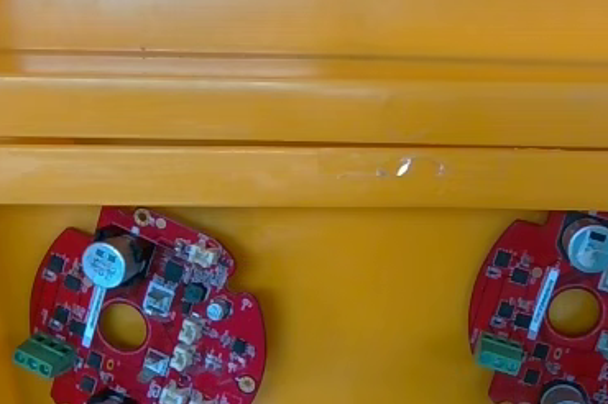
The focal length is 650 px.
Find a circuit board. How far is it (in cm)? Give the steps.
Position in the image: (196, 376)
Edge pixels: (42, 263), (254, 395)
Apparent span = √((254 − 42)² + (395 − 263)²) = 250 px
Physical span ≈ 9.1 cm
Distance from the camera = focal length × physical span / apparent span = 650 × 9.1 / 250 = 23.7 cm
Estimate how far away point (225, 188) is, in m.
0.163
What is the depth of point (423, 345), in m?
0.246
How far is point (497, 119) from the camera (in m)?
0.156
